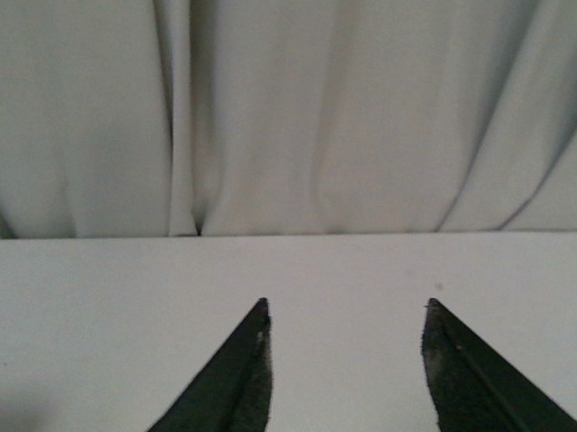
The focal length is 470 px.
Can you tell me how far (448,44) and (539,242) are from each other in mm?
302

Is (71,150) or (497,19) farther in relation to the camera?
(71,150)

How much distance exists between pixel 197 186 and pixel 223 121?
8.9 cm

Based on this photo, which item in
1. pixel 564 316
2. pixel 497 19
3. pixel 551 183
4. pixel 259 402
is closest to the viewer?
pixel 259 402

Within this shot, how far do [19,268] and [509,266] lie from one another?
1.778 feet

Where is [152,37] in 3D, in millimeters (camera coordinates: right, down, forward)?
(-113, -149, 385)

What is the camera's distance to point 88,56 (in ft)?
1.301

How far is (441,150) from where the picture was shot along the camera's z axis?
1.589 feet

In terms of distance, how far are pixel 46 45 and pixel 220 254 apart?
0.873 ft

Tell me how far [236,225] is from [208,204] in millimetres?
42

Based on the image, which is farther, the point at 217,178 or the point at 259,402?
the point at 217,178

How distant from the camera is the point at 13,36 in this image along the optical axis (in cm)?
39.3

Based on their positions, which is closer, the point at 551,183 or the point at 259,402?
the point at 259,402

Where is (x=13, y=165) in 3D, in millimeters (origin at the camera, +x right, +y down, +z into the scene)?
(-283, -52, 481)

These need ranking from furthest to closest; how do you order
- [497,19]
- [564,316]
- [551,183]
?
1. [551,183]
2. [564,316]
3. [497,19]

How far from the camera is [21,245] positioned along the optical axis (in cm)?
53.2

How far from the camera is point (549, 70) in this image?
1.387 ft

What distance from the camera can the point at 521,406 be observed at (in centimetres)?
6.7

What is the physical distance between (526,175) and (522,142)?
0.164 feet

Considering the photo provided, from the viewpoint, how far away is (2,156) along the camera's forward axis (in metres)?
0.472

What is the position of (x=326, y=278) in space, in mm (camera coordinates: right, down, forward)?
(41, 67, 499)

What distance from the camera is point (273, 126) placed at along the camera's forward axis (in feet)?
1.483

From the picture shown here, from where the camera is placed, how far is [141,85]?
0.412 meters
